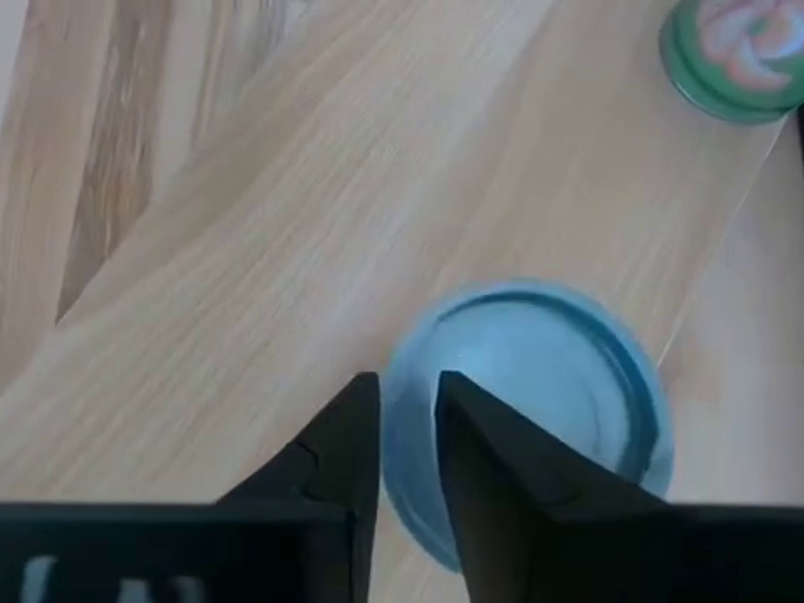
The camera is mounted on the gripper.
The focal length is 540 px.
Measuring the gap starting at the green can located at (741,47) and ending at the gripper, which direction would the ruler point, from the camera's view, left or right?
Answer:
left
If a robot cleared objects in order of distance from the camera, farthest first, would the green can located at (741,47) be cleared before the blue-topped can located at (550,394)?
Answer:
yes
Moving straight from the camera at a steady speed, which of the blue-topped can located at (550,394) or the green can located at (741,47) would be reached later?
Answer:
the green can
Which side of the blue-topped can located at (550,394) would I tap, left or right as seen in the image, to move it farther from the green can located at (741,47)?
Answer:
right
